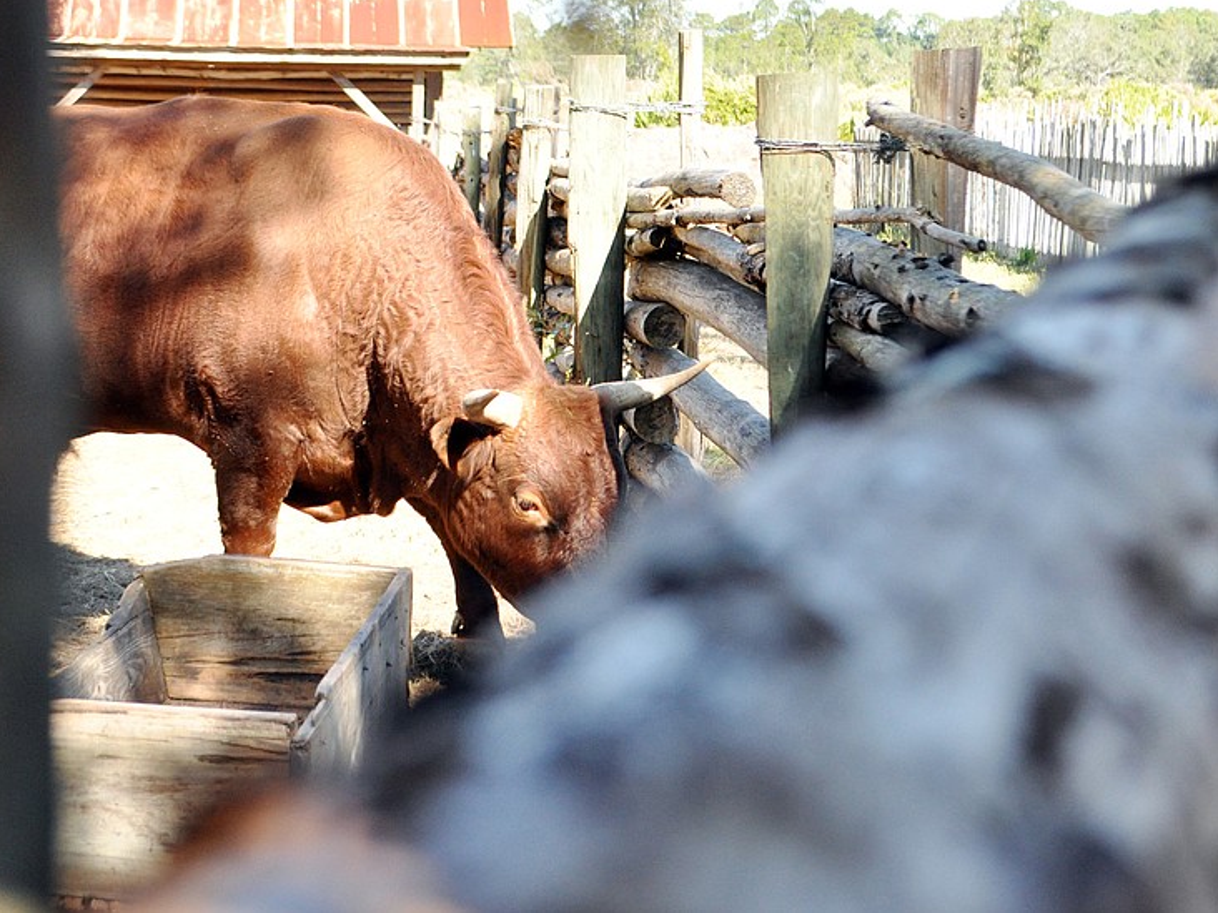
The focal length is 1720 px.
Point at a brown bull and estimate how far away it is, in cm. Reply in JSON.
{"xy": [331, 338], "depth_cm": 448.9}
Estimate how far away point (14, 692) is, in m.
1.526
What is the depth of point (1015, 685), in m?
1.434
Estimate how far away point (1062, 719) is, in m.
1.434
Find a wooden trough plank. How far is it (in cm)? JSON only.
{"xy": [253, 626], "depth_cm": 417.1}
